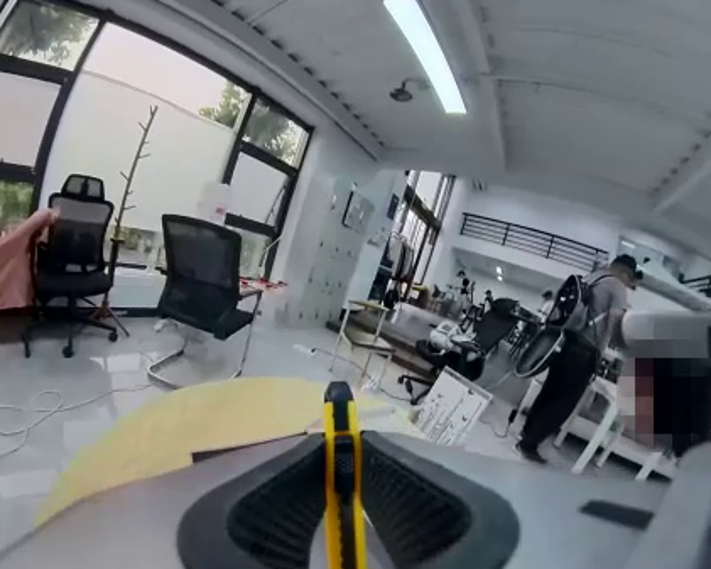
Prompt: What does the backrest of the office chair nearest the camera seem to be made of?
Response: It seems to be made of black mesh.

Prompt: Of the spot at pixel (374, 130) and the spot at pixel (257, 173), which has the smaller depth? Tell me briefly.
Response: The spot at pixel (257, 173) is in front.

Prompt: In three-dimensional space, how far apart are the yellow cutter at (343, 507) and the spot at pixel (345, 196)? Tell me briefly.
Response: ~323 cm

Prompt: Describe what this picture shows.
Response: A gripper holds a yellow and black tool in a bright, high-ceilinged room with office chairs, large windows and a person standing on the right.

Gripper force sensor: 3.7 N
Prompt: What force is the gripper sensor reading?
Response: 3.7 N

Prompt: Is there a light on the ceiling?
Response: Yes, there is.

